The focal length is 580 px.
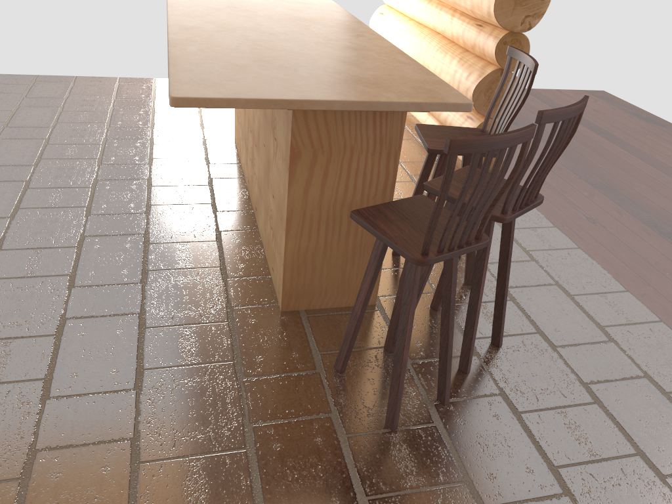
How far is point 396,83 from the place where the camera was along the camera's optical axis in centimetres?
249

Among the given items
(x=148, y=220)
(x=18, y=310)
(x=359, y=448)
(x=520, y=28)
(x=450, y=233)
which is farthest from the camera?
(x=520, y=28)

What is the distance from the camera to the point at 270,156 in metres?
3.22

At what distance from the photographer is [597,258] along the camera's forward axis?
3937 millimetres

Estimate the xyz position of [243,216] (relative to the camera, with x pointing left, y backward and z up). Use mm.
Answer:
(630, -3978, 244)

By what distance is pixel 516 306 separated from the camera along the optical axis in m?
3.37

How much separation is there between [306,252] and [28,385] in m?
1.38

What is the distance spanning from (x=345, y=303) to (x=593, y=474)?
143cm

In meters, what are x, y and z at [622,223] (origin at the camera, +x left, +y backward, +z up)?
(-2.19, -4.45, 0.22)

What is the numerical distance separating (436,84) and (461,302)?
1.33 metres

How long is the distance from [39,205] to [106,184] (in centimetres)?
50

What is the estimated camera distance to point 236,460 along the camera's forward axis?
7.47ft

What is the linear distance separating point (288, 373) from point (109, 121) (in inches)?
141

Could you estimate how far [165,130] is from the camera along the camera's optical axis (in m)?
5.20

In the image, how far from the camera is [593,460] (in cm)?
245

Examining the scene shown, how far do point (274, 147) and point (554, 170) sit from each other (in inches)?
125

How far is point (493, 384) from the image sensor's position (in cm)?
278

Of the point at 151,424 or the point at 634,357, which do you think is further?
the point at 634,357

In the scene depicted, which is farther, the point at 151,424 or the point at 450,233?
the point at 151,424

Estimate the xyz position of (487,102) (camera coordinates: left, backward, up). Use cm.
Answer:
(-124, -477, 122)

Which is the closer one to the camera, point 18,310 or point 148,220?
point 18,310

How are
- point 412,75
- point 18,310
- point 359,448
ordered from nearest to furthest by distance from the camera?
1. point 359,448
2. point 412,75
3. point 18,310

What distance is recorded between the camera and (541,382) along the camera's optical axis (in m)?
2.83
